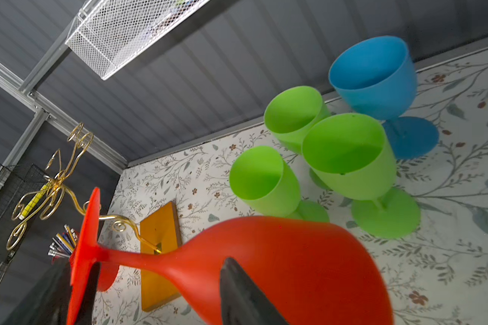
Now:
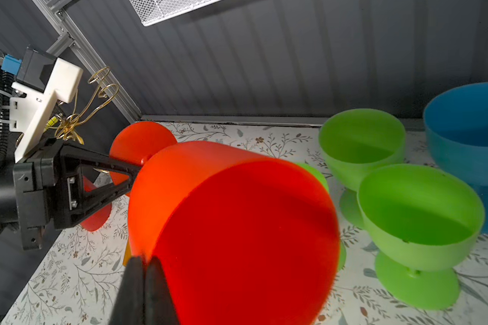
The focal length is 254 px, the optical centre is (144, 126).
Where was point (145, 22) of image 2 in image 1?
[103, 77]
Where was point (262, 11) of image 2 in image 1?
[195, 42]
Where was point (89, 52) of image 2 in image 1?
[65, 119]
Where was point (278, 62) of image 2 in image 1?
[224, 77]
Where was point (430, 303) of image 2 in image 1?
[403, 229]
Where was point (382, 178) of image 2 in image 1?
[317, 135]
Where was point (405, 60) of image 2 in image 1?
[313, 46]
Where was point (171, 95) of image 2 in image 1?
[148, 135]
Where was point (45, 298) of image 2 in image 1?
out of view
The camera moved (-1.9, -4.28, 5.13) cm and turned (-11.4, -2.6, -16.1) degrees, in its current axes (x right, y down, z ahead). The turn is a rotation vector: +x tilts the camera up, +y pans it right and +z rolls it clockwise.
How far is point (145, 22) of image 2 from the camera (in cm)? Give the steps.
Same point in image 1: (103, 77)
Lens distortion: small, but non-square pixels can throw off triangulation
Depth by eye ≈ 46.0 cm
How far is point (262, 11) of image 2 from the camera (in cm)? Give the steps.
Same point in image 1: (195, 42)
Lens distortion: small, but non-square pixels can throw off triangulation
Depth by eye ≈ 46.6 cm
